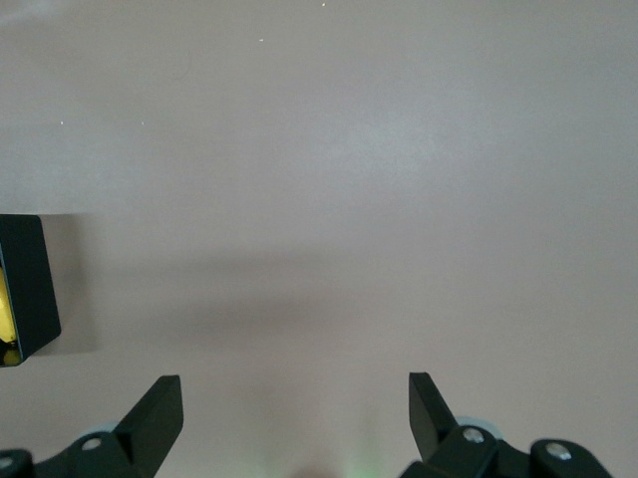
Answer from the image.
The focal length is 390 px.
In the real scene, the spot at (526, 401) and the spot at (354, 224) are separated by 17.5 in, point to point.
From where the picture was taken, the spot at (154, 298) is about 26.8 in away.
The segment joining the spot at (576, 347) and the spot at (154, 298) has a length of 29.4 in.
Taking depth into account, the spot at (529, 178) and the spot at (120, 406) are 32.7 in apart.
The camera sees the spot at (529, 178) at a depth of 24.9 in.
Measured from the camera, the spot at (526, 401) is 26.8 in away.
The spot at (309, 223) sits 25.8 in from the camera.
